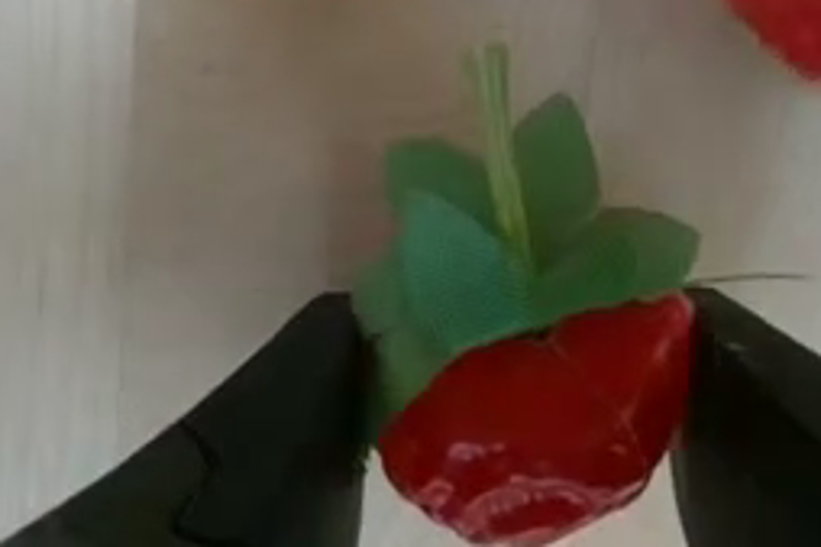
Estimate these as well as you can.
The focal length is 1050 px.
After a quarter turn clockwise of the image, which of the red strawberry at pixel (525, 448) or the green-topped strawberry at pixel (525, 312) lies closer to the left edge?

The red strawberry

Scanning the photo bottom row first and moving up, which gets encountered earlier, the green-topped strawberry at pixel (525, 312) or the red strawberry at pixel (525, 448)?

The red strawberry

